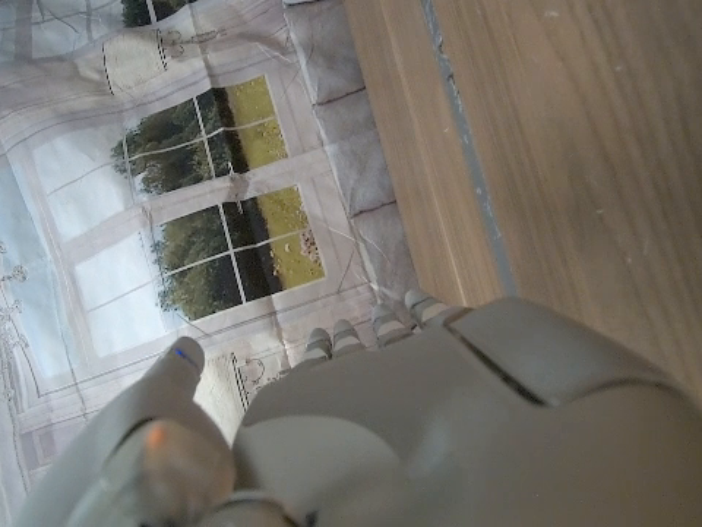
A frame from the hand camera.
Tell me the distance from the viewpoint to the point at (337,24).
559 mm

What's the camera depth reading for the point at (315,227)?
498 mm

Give the depth of the point at (303,243) relative to the camera.
488 mm

How far back from the lens is the point at (509,226)?
234 mm

Which is closest to the camera between the point at (394,82) and the point at (38,409)?
The point at (394,82)

What's the camera depth reading for the point at (435,196)?
355 mm

need distance the point at (509,226) to the point at (38,409)
730 mm

